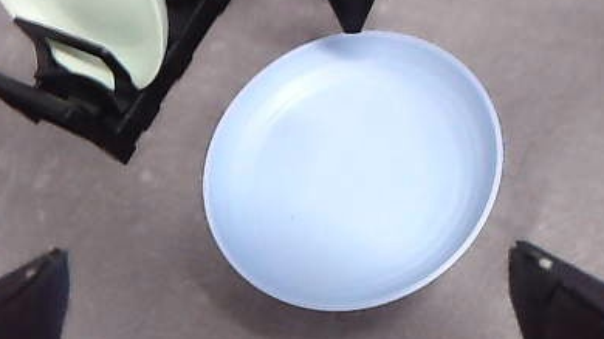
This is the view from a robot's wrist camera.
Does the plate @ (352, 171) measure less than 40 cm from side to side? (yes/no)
Yes
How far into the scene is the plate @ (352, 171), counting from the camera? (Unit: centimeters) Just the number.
47.7
